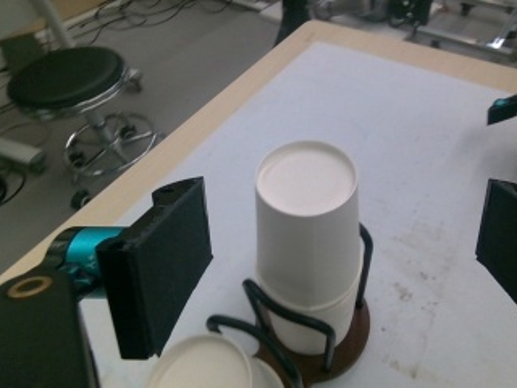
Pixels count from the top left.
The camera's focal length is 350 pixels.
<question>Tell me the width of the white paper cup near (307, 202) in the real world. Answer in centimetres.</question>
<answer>The white paper cup near (307, 202): about 6 cm.</answer>
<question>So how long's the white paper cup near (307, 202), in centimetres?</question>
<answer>Roughly 10 cm at its longest.</answer>
